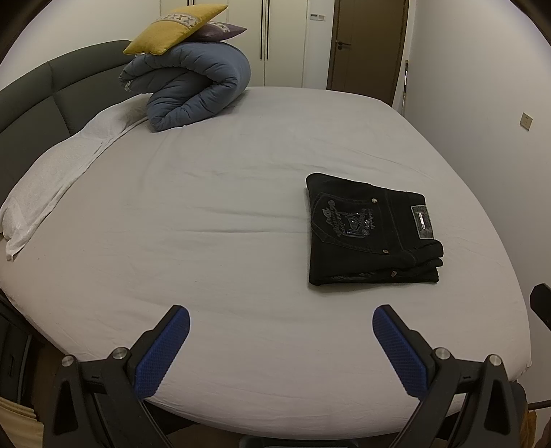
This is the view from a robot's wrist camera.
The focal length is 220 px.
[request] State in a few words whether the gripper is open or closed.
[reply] Open
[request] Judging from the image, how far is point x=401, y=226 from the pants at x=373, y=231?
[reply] That's roughly 70 mm.
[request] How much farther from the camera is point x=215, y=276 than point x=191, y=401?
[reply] It's 136 mm farther away.
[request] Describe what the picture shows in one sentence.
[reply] An open gripper with blue pads faces a bed with a white sheet, on which lie a folded black denim garment and, at the back, a rolled grey-blue quilt topped with pillows, with pale wardrobe doors and a brown door behind.
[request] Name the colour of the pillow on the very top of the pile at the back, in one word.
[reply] Yellow
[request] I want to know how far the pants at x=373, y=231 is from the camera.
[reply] I'd estimate 367 mm.
